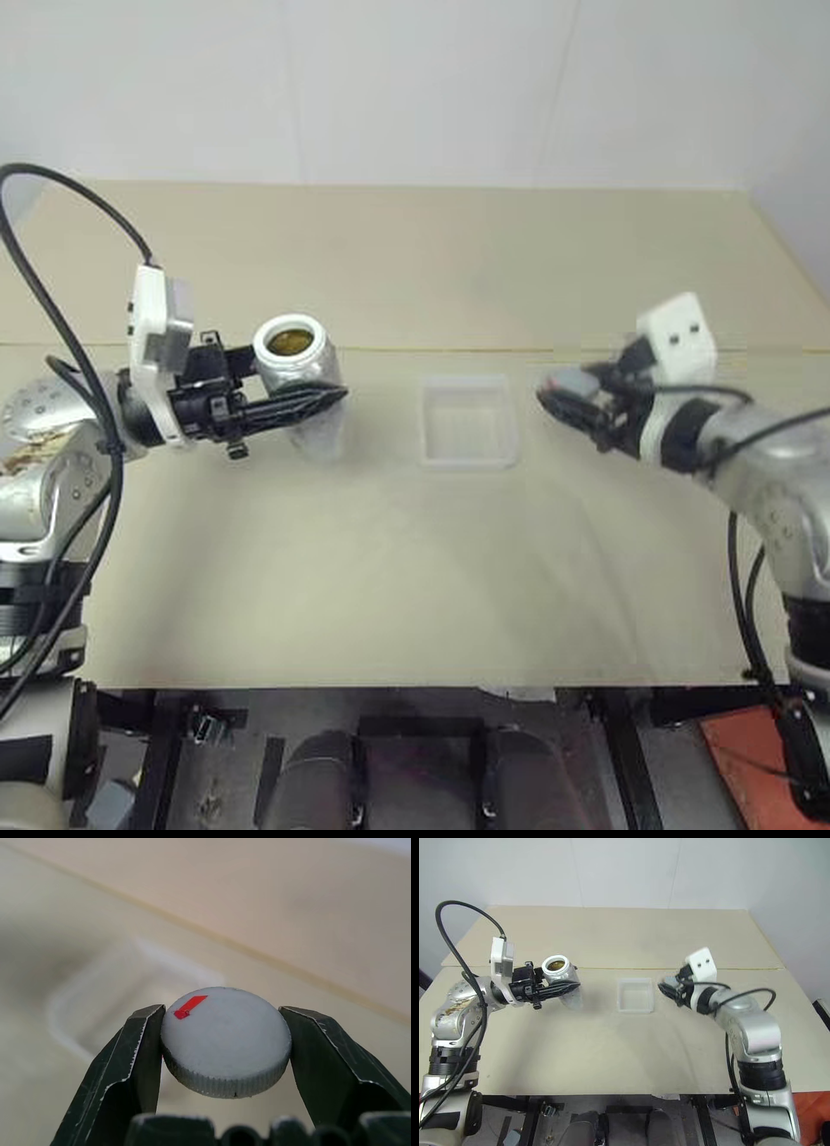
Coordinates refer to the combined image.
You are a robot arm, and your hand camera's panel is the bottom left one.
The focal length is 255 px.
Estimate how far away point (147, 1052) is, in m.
0.07
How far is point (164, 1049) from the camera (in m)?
0.09
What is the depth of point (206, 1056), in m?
0.08
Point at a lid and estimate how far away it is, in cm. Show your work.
Pixel: (224, 1040)
Endpoints: (161, 1040), (291, 1045)
Apparent size = √((291 − 161)² + (1045 − 1040)²) = 130 px
Physical size ≈ 4.4 cm
Depth = focal length × physical size ÷ apparent size = 255 × 4.4 ÷ 130 = 8.6 cm
